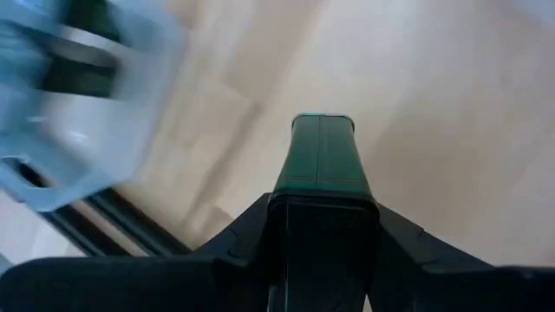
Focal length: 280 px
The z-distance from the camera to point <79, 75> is 0.29 m.
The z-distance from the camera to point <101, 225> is 0.32 m.
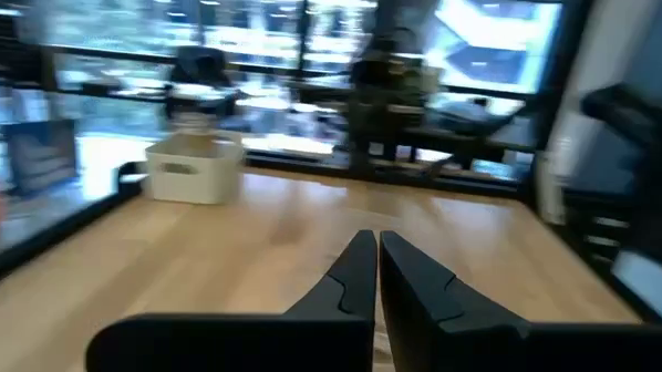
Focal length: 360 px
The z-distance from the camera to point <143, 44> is 3.24 m.
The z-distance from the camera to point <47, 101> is 2.63 m.
